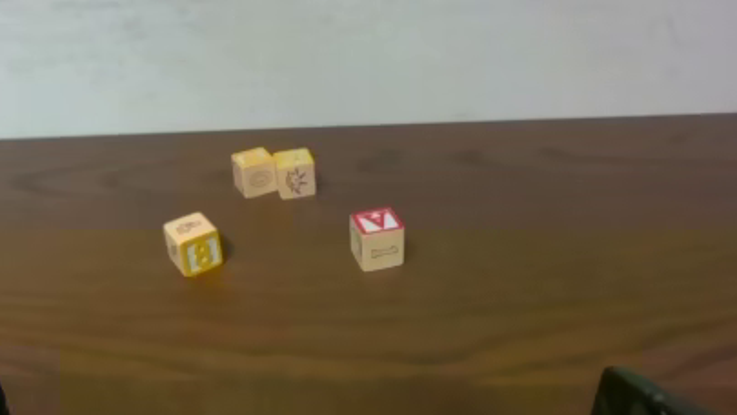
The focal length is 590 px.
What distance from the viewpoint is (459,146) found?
561mm

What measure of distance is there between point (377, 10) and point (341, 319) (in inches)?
12.01

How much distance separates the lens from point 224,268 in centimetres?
40.5

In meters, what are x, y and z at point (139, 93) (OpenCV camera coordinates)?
(-0.234, -0.116, 0.576)

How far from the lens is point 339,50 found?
557mm

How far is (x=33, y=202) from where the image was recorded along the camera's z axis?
1.594ft

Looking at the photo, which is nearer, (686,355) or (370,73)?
(686,355)

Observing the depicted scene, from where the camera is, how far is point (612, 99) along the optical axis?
587 millimetres

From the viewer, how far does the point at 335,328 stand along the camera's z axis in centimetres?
35.4

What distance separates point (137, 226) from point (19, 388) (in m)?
0.17

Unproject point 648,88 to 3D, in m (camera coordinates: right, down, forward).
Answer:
(0.256, -0.110, 0.583)

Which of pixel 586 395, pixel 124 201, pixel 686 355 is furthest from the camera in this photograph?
pixel 124 201

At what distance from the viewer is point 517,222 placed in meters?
0.45

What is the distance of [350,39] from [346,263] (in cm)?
24.1

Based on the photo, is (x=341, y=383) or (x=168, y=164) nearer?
(x=341, y=383)

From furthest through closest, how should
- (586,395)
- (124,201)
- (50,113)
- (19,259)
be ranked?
(50,113) > (124,201) > (19,259) > (586,395)

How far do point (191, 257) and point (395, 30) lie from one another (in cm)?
29.2

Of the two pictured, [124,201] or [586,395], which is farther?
[124,201]

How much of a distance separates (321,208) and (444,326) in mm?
157

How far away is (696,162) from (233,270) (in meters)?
0.39

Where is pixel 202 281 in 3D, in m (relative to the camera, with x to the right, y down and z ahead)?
(-0.114, 0.051, 0.393)

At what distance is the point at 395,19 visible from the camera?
543 mm

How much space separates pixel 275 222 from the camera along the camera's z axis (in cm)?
45.3
